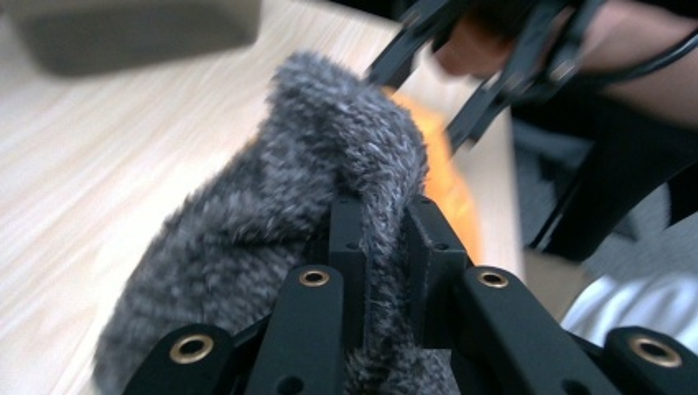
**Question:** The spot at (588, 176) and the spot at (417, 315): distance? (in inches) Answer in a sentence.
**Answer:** Going straight from the spot at (588, 176) to the spot at (417, 315) covers 17.5 in.

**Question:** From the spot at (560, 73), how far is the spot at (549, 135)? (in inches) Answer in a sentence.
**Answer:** The estimated distance from the spot at (549, 135) to the spot at (560, 73) is 54.8 in.

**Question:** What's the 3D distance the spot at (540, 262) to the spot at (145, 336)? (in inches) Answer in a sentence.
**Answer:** The segment joining the spot at (540, 262) and the spot at (145, 336) has a length of 15.8 in.

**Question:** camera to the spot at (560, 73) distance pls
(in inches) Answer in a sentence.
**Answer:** From the lens, the spot at (560, 73) is about 6.3 in away.

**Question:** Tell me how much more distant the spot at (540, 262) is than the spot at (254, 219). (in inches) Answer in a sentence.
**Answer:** Compared with the spot at (254, 219), the spot at (540, 262) is farther from the lens by 12.1 in.

